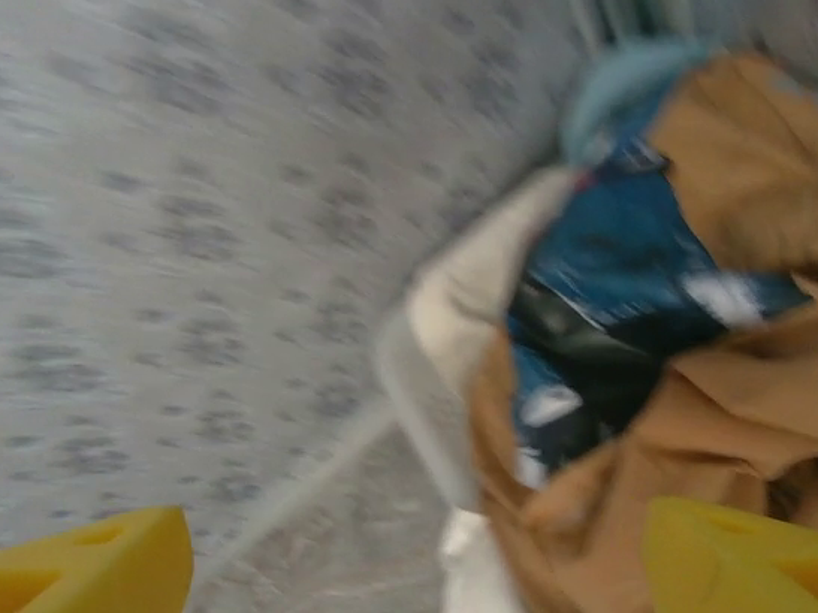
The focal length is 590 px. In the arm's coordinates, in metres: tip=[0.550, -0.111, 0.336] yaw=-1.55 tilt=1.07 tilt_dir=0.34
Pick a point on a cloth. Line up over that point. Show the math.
Cloth: at (760, 420)
Spot straight below the gripper: (623, 595)
Gap right in the picture ≈ 0.055 m
Gap up in the picture ≈ 0.048 m
Picture right, in the arm's axes = (cos(yaw), sin(yaw)) = (cos(-1.55), sin(-1.55)) = (0.021, -1.000)
Picture up, in the arm's axes = (-sin(yaw), cos(yaw)) = (1.000, 0.021)
Move = gap right × picture right + gap up × picture up = 0.055 × (0.021, -1.000) + 0.048 × (1.000, 0.021) = (0.049, -0.054) m
Goal = tip + move = (0.550, -0.111) + (0.049, -0.054) = (0.599, -0.165) m
Length of the move = √(0.049² + (-0.054)²) = 0.073 m
Lined up to begin with (within 0.02 m)? 0.073 ≥ 0.02, so no
